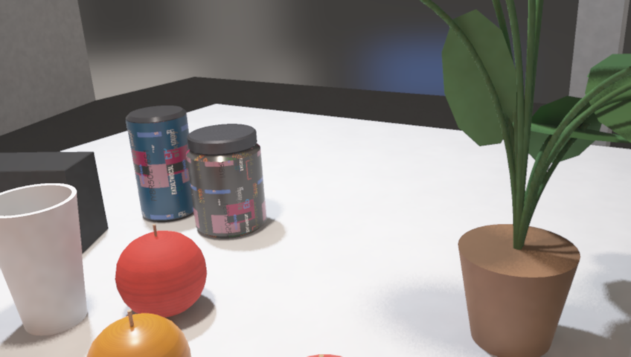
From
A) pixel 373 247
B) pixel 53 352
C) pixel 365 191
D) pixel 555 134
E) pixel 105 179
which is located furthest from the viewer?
pixel 105 179

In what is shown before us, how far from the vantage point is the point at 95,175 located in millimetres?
606

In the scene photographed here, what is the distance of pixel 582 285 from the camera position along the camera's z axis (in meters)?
0.48

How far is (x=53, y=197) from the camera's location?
46.5cm

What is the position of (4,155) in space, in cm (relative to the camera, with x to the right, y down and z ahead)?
(-33.1, -2.4, 60.3)

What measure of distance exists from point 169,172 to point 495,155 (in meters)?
0.46

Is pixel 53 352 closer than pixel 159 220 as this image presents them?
Yes

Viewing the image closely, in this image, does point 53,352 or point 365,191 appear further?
point 365,191

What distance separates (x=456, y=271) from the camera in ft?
1.68

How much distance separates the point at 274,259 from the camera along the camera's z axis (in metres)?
0.55

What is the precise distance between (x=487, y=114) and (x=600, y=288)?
20.6cm

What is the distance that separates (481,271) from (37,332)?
341 mm

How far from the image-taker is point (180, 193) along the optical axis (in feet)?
2.09

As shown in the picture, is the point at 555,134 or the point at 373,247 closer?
the point at 555,134

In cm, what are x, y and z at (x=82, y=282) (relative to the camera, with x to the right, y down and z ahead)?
(-18.9, 8.5, 46.1)

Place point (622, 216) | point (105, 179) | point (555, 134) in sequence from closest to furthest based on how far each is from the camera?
point (555, 134) → point (622, 216) → point (105, 179)

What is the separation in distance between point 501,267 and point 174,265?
0.24 m

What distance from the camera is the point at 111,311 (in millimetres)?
476

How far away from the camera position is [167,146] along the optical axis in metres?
0.61

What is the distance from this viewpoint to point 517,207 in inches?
14.97

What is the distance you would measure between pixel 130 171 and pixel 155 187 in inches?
8.62

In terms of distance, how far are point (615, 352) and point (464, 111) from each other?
19.8 cm

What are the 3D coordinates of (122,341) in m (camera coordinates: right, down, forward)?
(-0.115, 0.097, 0.338)
